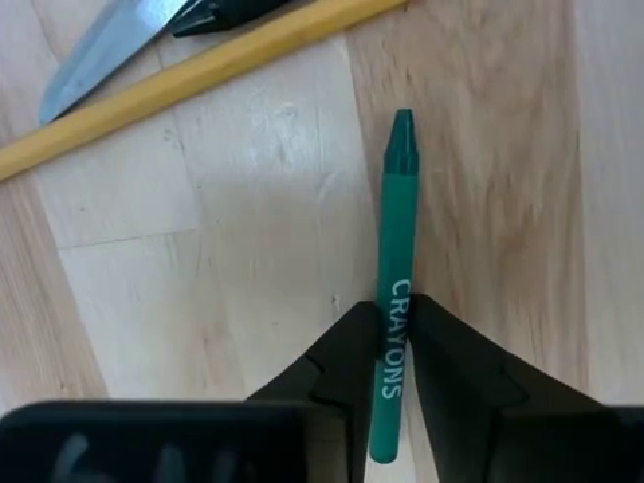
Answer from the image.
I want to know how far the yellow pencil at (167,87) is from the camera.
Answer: 0.082 meters
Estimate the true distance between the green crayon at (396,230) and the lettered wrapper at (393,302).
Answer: 0.015 meters
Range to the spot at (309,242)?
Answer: 0.087 meters
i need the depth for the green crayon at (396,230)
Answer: 0.080 meters
